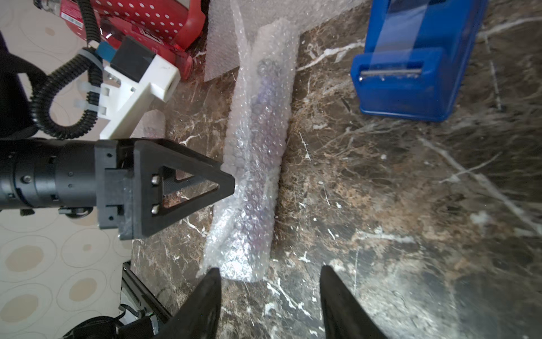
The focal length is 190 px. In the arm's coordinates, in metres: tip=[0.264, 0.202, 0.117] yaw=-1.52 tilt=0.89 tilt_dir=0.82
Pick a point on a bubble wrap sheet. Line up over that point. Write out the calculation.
Bubble wrap sheet: at (238, 245)
Going straight down, the gripper lands at: (347, 239)
Offset right in the image ≈ -0.094 m
Offset up in the image ≈ -0.010 m
Image right, in the arm's axes = (cos(yaw), sin(yaw)) = (cos(-1.52), sin(-1.52)) = (0.051, -0.999)
Image up, in the arm's axes = (-sin(yaw), cos(yaw)) = (0.999, 0.051)
Move = offset right × image right + offset up × image up = -0.094 × (0.051, -0.999) + (-0.010) × (0.999, 0.051) = (-0.015, 0.093) m
Goal = tip + move = (0.264, 0.202) + (-0.015, 0.093) = (0.249, 0.295) m
Length of the move = √((-0.015)² + 0.093²) = 0.094 m
Lined up to begin with (within 0.02 m)? 0.094 ≥ 0.02, so no
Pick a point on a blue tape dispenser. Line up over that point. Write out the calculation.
Blue tape dispenser: at (407, 72)
Going straight down, the gripper lands at: (347, 239)
Offset right in the image ≈ 0.059 m
Offset up in the image ≈ 0.101 m
Image right, in the arm's axes = (cos(yaw), sin(yaw)) = (cos(-1.52), sin(-1.52)) = (0.051, -0.999)
Image up, in the arm's axes = (-sin(yaw), cos(yaw)) = (0.999, 0.051)
Move = offset right × image right + offset up × image up = 0.059 × (0.051, -0.999) + 0.101 × (0.999, 0.051) = (0.104, -0.054) m
Goal = tip + move = (0.264, 0.202) + (0.104, -0.054) = (0.368, 0.148) m
Length of the move = √(0.104² + (-0.054)²) = 0.117 m
Lined up to begin with (within 0.02 m)? 0.117 ≥ 0.02, so no
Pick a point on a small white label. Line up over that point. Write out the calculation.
Small white label: at (65, 15)
Going straight down, the gripper lands at: (347, 239)
Offset right in the image ≈ -0.319 m
Offset up in the image ≈ 0.276 m
Image right, in the arm's axes = (cos(yaw), sin(yaw)) = (cos(-1.52), sin(-1.52)) = (0.051, -0.999)
Image up, in the arm's axes = (-sin(yaw), cos(yaw)) = (0.999, 0.051)
Move = offset right × image right + offset up × image up = -0.319 × (0.051, -0.999) + 0.276 × (0.999, 0.051) = (0.259, 0.333) m
Goal = tip + move = (0.264, 0.202) + (0.259, 0.333) = (0.523, 0.535) m
Length of the move = √(0.259² + 0.333²) = 0.422 m
Lined up to begin with (within 0.02 m)? 0.422 ≥ 0.02, so no
